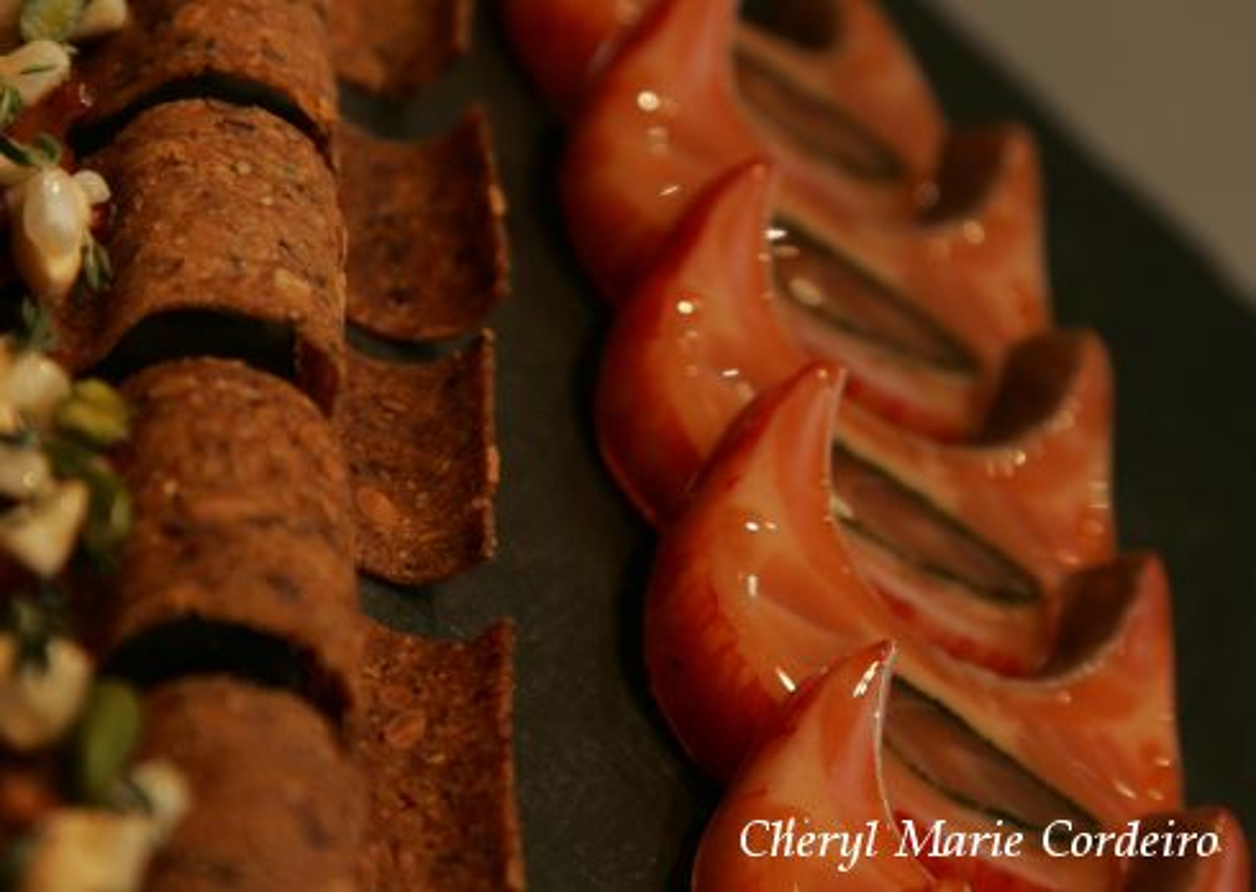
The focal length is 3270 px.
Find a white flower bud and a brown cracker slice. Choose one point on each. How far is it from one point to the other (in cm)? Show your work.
White flower bud: at (49, 231), depth: about 30.3 cm
Brown cracker slice: at (237, 524), depth: about 28.4 cm
Gap in the image plane: about 3.3 cm
Depth gap = 30.3 - 28.4 = 1.9 cm
Total distance = sqrt(gap in the image plane^2 + depth gap^2) = sqrt(3.3^2 + 1.9^2) = 3.8 cm
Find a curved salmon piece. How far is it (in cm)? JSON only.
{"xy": [821, 608], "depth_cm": 33.7}
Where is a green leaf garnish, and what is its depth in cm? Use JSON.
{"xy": [103, 739], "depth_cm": 26.7}
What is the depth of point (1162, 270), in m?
0.48
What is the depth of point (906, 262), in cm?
40.7
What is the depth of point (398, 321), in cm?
35.3
